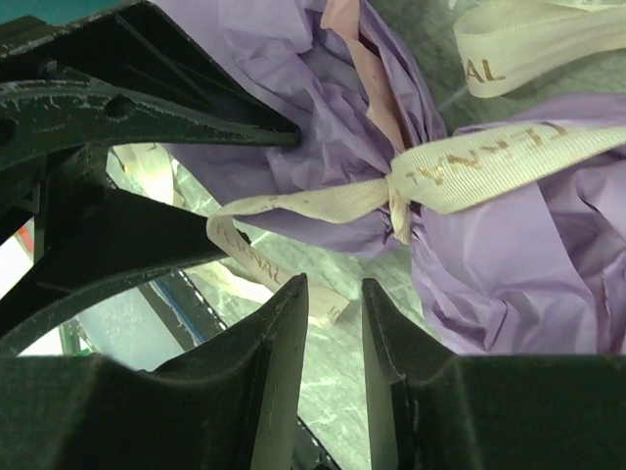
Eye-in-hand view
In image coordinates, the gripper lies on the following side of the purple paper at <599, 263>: left.
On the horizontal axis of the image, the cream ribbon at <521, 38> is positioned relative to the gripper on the right.
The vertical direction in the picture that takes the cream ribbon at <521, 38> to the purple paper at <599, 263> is down.
